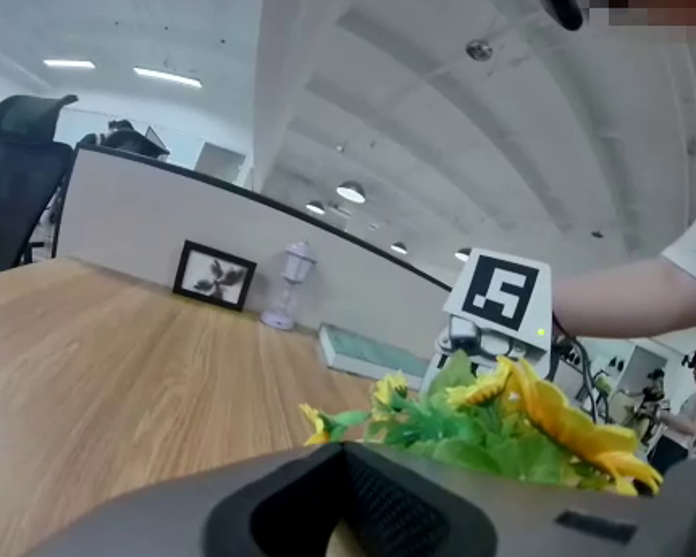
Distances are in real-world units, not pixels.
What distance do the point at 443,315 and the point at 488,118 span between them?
11.710 ft

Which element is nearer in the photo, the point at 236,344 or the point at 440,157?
the point at 236,344

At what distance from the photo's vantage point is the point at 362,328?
0.641m

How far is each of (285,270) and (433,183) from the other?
526.3cm

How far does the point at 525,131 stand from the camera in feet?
9.050

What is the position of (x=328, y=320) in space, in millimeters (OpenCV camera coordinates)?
(-49, 105, 601)

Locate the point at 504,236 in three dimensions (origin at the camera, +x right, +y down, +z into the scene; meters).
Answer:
(3.829, -1.145, 5.521)

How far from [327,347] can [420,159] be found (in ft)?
15.793

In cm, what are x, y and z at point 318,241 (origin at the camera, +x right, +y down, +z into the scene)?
(-6.6, -8.7, 56.4)

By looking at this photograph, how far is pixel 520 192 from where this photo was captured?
12.961 feet

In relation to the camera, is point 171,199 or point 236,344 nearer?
point 236,344

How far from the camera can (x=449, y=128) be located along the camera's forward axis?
11.154 feet

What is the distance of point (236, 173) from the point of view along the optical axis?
4.247 meters

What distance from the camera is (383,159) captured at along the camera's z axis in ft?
15.806

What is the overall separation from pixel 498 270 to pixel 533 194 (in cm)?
505.5

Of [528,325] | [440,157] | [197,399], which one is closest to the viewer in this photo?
[528,325]

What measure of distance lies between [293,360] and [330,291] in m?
0.248

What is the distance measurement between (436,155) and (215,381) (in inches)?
191.37

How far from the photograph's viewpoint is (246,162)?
4.266m

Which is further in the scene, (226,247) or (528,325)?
(226,247)

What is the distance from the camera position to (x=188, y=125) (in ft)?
12.068

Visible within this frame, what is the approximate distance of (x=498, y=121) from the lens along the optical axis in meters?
2.860

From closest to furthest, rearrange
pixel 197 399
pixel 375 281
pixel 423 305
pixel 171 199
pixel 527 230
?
pixel 197 399 → pixel 171 199 → pixel 375 281 → pixel 423 305 → pixel 527 230
